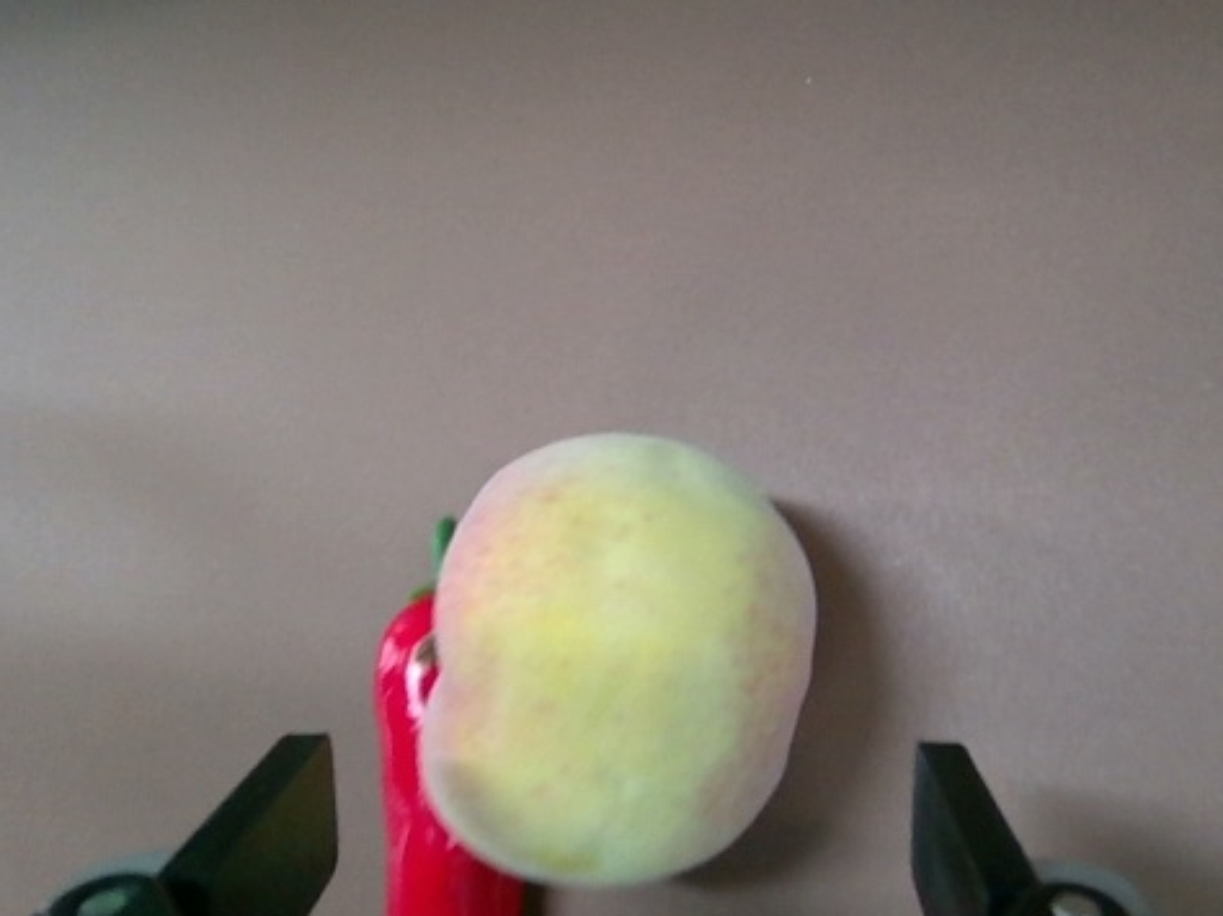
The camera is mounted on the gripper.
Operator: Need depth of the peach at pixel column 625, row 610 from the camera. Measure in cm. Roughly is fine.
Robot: Depth: 16 centimetres.
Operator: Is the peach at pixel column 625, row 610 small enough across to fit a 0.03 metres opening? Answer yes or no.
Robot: No
